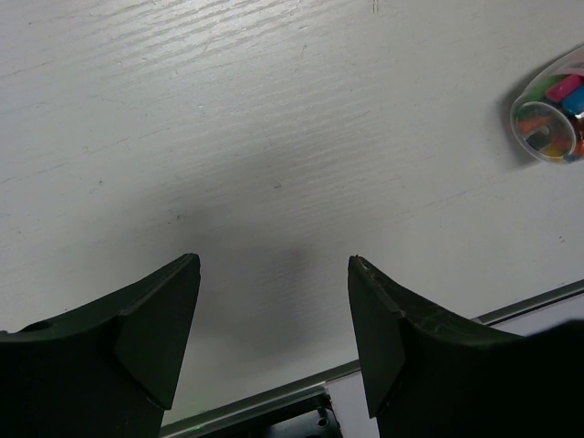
Query: Give the depth of the point at column 187, row 57 relative to the camera.
Result: Somewhere near 0.165 m.
Query: The point at column 328, row 342 — depth?
Result: 0.233 m, roughly.
Query: Estimate depth: the point at column 307, row 91.
Result: The point at column 307, row 91 sits about 0.178 m away.
Query: Judging from the image, how far is the point at column 187, row 57 from the point at column 50, row 259?
Result: The distance is about 0.126 m.
Query: How far into the scene is the point at column 405, row 388, counting from the camera?
Result: It's about 0.077 m away.
